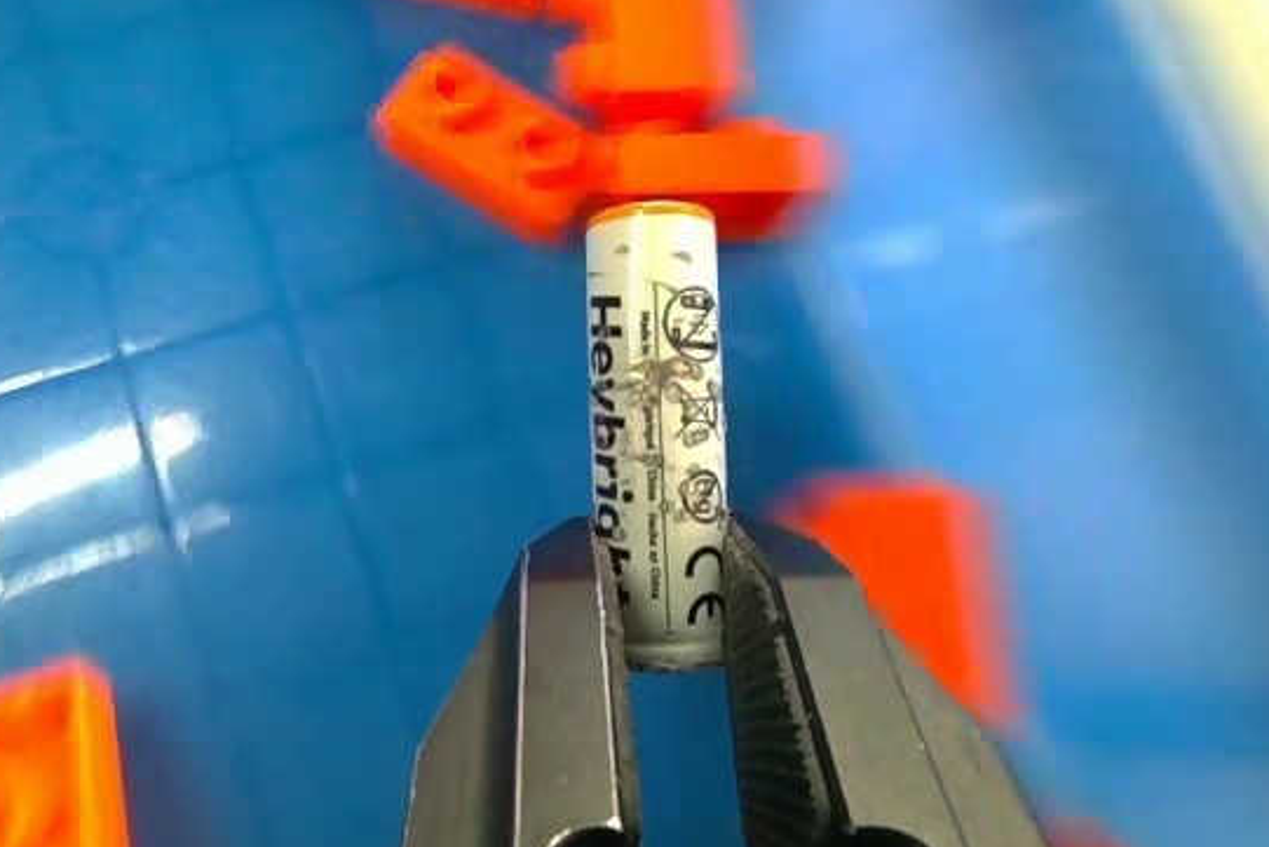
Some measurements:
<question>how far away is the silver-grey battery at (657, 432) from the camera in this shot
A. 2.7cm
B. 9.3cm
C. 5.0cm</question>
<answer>B.</answer>
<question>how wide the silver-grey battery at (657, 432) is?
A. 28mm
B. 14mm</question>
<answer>B.</answer>
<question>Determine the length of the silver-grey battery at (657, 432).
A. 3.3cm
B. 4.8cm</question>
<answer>B.</answer>
